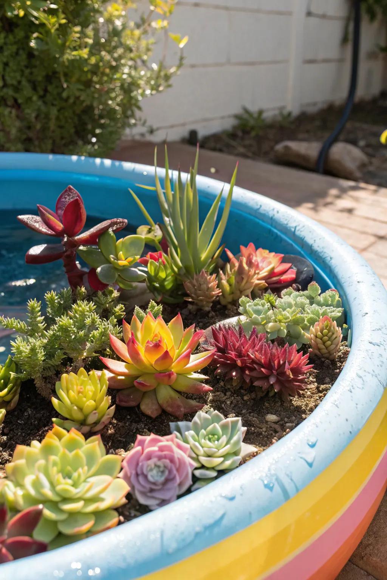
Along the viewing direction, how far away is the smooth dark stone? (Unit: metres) 1.218 m
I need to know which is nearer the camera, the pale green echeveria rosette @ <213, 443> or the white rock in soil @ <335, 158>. the pale green echeveria rosette
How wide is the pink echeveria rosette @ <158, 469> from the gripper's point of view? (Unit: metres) 0.080 m
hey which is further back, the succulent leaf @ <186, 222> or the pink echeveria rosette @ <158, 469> the succulent leaf
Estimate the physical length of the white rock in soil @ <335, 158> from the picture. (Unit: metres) 0.296 m
